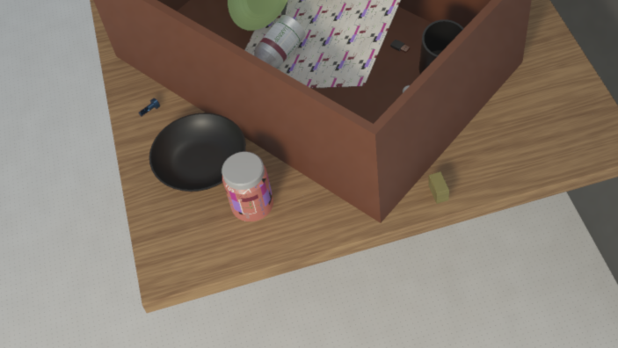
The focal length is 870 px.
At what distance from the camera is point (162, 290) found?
1.296 metres

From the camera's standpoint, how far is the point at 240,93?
1339 mm

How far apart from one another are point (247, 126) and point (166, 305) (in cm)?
31.1

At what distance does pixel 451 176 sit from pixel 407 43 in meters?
0.290

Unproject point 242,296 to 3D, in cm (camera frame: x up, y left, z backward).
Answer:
(-29.9, 16.3, -214.0)

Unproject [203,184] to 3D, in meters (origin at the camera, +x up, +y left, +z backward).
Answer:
(-0.016, 0.168, -1.392)

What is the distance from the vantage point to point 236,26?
1.594 m

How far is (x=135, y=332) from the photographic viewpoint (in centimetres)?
211.3

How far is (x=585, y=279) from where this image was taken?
207.3 centimetres

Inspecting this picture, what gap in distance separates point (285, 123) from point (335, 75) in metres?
0.107

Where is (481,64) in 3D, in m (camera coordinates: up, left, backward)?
(0.167, -0.263, -1.330)

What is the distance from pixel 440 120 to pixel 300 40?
0.880 feet

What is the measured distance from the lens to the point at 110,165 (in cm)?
241.4

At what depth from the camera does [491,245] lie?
7.060 ft

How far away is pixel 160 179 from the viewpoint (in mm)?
1373

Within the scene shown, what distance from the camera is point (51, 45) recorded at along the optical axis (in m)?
2.710

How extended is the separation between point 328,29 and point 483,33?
0.257 meters
